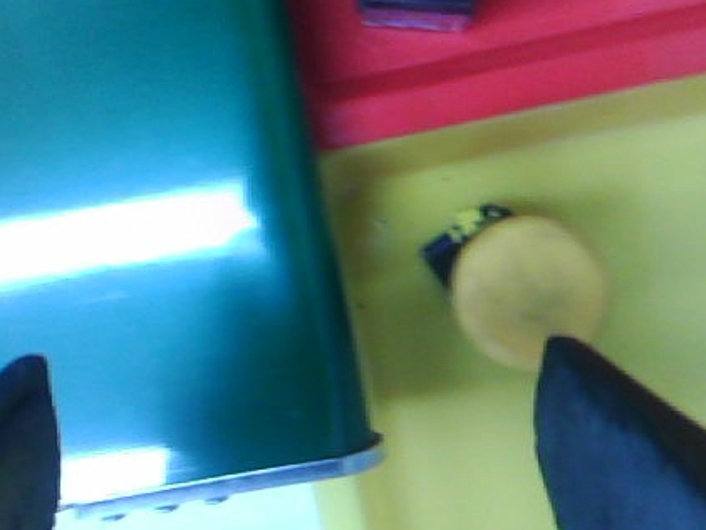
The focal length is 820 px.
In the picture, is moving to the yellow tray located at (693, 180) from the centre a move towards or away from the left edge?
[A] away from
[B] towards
[A]

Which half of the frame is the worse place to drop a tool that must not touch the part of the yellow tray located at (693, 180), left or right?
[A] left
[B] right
[B]

